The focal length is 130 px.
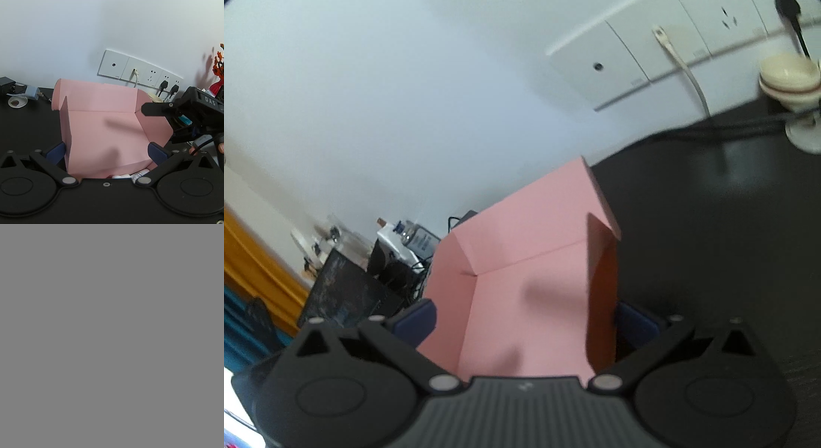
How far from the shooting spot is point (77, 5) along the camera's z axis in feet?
0.855

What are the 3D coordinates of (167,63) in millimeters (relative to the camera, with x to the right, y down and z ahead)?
(233, -204, 479)

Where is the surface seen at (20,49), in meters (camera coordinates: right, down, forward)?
(-0.271, -0.190, 0.278)

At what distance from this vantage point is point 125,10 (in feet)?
1.004

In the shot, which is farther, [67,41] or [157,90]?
[157,90]

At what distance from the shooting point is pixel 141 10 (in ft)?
1.034

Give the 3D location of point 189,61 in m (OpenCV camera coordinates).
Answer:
(0.379, -0.243, 0.505)

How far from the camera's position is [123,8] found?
30.1cm

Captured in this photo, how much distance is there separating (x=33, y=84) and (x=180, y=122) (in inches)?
22.44

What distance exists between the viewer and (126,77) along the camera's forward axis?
464mm

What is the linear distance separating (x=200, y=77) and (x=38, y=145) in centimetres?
80.5

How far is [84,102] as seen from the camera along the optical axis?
0.231m

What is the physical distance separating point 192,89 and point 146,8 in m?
0.378

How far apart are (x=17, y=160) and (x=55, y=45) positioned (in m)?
0.355

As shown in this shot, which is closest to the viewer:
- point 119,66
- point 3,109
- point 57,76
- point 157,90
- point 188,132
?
point 188,132

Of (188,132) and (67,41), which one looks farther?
(67,41)

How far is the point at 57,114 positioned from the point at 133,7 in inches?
15.60

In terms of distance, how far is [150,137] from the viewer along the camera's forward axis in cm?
24.2

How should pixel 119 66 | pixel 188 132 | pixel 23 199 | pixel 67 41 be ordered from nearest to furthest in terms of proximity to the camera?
pixel 23 199, pixel 188 132, pixel 67 41, pixel 119 66

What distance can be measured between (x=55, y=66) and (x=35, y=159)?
355 millimetres

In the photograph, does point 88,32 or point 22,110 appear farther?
point 88,32

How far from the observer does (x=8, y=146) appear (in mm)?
182

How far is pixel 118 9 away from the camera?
0.986 feet
